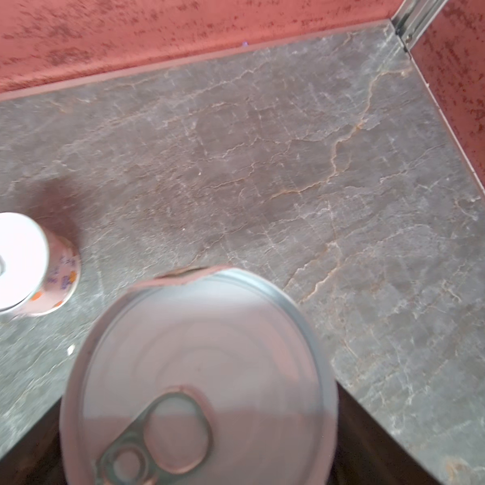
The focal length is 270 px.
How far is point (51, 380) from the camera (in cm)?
24.6
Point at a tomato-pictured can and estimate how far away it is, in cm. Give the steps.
Location: (14, 266)
Edge pixels: (13, 212), (13, 314)
Span in pixels = 314 - 212 = 102 px
Real span ~ 7.5 cm
Distance = focal length * real span / span in pixels = 270 * 7.5 / 102 = 19.9 cm
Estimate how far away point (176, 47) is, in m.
0.357
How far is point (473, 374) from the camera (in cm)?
25.0
